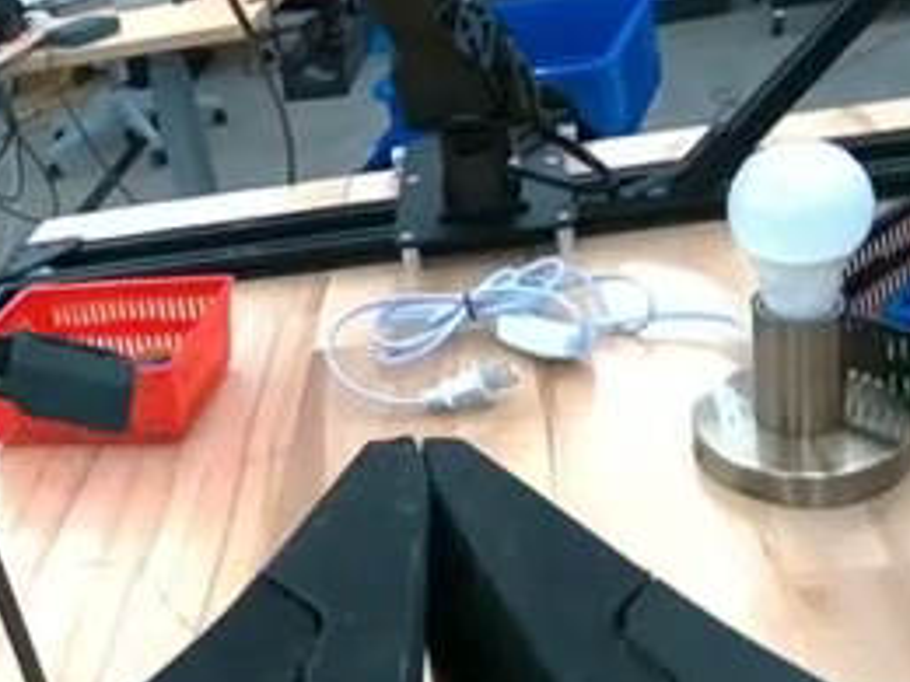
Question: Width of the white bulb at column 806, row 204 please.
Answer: 55 mm

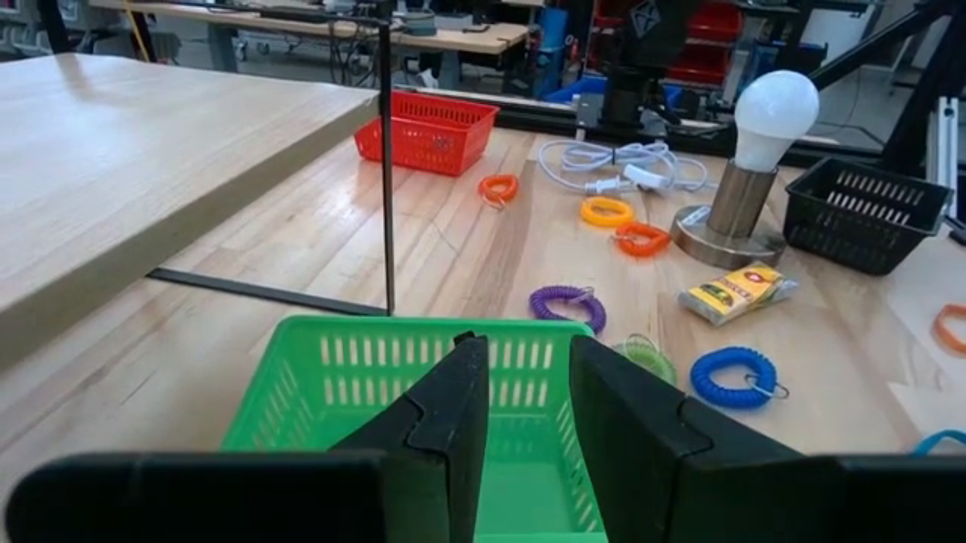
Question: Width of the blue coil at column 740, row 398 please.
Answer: 54 mm

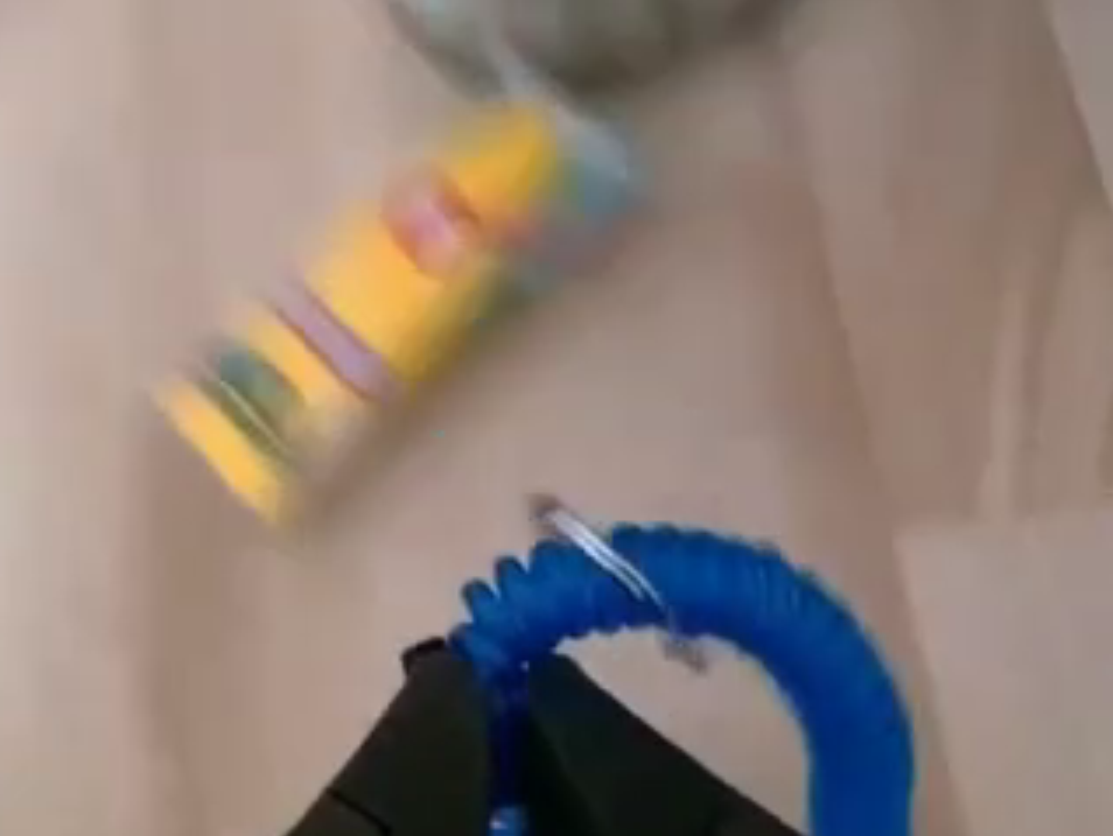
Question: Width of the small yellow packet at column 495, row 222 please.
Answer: 32 mm

